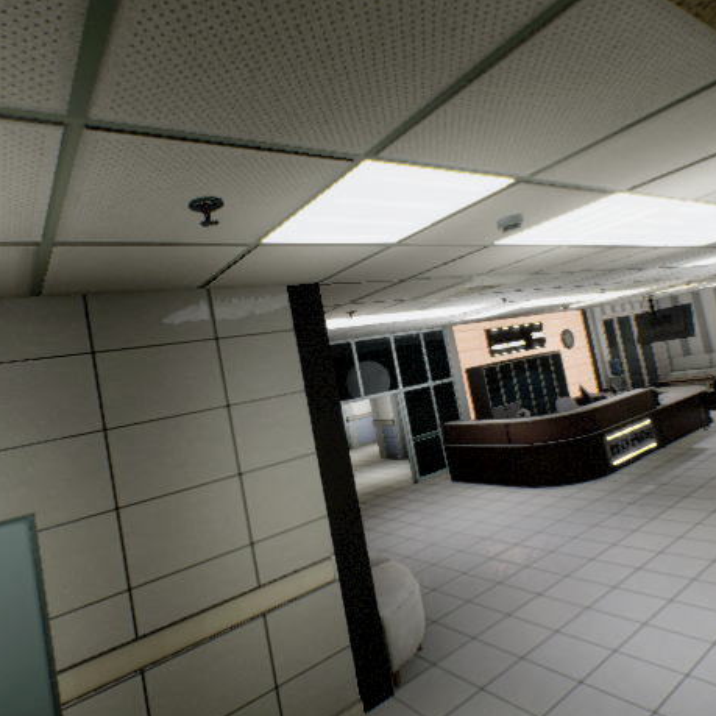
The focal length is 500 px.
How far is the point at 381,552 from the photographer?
23.3ft

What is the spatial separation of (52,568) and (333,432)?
2039 millimetres

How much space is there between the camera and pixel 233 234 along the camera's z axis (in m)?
2.47

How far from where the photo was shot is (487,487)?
9.60m

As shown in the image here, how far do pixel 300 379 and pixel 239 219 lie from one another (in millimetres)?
1819

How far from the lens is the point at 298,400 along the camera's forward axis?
3863 millimetres

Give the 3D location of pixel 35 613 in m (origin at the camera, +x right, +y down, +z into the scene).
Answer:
(-1.67, 1.32, 2.53)

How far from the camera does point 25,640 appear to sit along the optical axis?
2494 mm

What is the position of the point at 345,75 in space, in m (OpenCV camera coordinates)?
(-0.04, -0.78, 1.35)

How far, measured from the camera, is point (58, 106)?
4.02ft

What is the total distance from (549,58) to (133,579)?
333 centimetres

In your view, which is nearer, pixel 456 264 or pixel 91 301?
pixel 91 301

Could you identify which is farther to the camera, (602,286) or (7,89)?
(602,286)

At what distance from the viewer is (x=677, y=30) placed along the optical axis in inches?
57.9

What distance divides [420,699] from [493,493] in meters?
5.59

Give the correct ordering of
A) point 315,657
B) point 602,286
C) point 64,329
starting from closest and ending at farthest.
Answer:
1. point 64,329
2. point 315,657
3. point 602,286

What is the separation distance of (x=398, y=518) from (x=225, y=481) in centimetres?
569

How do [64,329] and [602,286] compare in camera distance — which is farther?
[602,286]

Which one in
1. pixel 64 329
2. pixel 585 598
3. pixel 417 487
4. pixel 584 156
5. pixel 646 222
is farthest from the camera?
pixel 417 487

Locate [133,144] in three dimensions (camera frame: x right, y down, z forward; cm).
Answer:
(-68, -65, 147)

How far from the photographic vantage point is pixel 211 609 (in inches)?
127

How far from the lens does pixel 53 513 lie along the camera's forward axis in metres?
2.81

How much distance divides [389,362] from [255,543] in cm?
776
